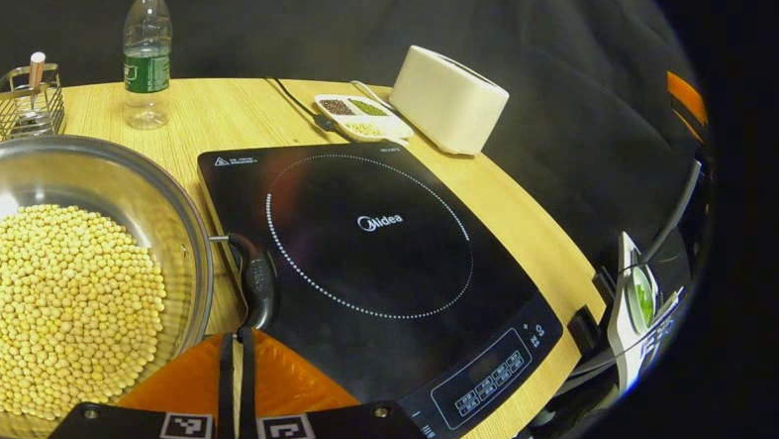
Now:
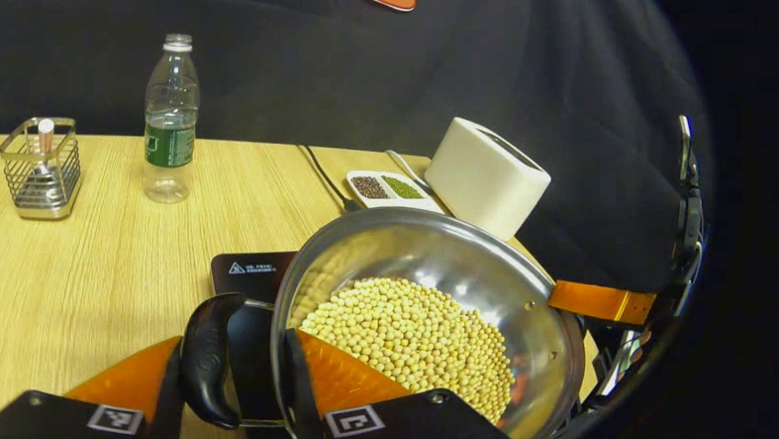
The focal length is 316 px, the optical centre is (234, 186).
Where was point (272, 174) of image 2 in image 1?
[244, 101]
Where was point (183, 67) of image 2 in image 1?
[156, 7]
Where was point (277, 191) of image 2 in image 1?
[250, 113]
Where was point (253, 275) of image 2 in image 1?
[238, 166]
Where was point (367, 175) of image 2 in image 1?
[334, 99]
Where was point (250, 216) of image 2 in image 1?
[228, 132]
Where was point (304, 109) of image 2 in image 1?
[268, 49]
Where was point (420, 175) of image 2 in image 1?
[384, 99]
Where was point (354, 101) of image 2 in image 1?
[315, 40]
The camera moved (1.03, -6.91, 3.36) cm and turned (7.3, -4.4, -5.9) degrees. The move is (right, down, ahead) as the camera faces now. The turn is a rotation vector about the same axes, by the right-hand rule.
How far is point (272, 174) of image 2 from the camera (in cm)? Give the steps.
In image 1: (244, 101)
Lens distortion: too large to triangulate
Estimated depth ≈ 51.1 cm
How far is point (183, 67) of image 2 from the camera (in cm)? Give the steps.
In image 1: (156, 7)
Lens distortion: too large to triangulate
Estimated depth ≈ 32.7 cm
